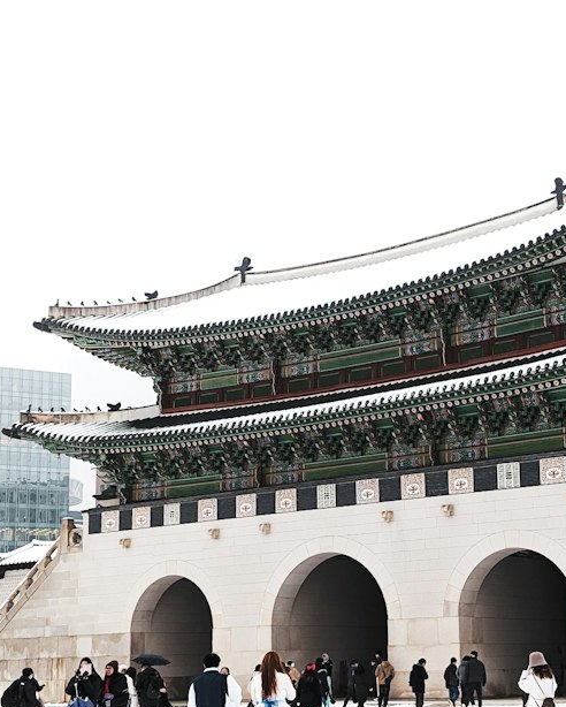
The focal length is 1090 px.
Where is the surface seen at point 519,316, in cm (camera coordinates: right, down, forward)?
(626, -102, 2884)

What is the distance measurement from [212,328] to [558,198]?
36.5 ft

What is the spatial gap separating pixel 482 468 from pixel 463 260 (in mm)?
6620

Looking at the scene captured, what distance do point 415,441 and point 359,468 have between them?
1.91 meters

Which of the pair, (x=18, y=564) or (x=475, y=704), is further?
(x=18, y=564)

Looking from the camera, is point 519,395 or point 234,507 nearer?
point 519,395

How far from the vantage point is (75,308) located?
36921 millimetres

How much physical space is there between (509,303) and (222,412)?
9.77 m

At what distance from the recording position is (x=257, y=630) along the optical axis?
29849mm

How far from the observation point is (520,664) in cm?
2968

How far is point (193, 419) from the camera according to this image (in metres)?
34.2

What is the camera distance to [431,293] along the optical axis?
96.6ft

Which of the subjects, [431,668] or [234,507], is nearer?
[431,668]

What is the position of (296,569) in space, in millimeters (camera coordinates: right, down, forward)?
(335, 6000, 30213)

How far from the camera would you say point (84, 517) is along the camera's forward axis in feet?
116

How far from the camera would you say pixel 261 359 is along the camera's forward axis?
3374 centimetres

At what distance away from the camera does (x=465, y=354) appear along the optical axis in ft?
97.7

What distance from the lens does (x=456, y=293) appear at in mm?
29481

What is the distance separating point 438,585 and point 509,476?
333 cm

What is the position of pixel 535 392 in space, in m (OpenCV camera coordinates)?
(6.23, 0.91, 26.67)

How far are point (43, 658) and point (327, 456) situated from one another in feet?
35.9
